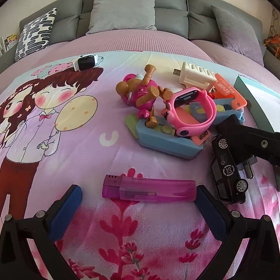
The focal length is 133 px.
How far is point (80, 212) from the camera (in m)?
0.096
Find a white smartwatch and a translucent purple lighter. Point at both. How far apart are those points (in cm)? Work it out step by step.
White smartwatch: pixel (86, 61), depth ≈ 21.4 cm
Translucent purple lighter: pixel (148, 190), depth ≈ 10.1 cm
Gap in the image plane ≈ 24.0 cm
Depth gap = 21.4 - 10.1 = 11.3 cm
Straight-line distance = sqrt(gap in the image plane^2 + depth gap^2) = sqrt(24.0^2 + 11.3^2) = 26.5 cm
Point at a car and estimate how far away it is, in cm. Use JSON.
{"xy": [227, 170], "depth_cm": 9.5}
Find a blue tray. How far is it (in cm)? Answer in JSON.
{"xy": [165, 142], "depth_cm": 12.0}
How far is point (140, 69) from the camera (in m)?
0.214
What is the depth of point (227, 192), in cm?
8.9
